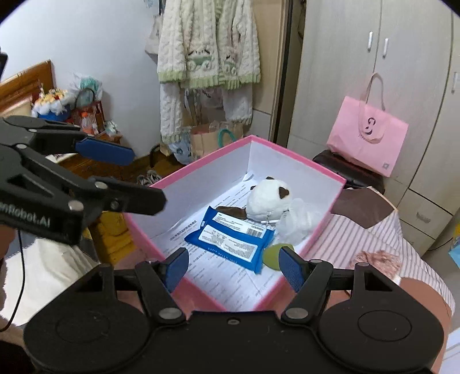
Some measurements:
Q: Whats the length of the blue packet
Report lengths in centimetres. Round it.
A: 11cm.
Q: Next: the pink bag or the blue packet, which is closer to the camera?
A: The blue packet.
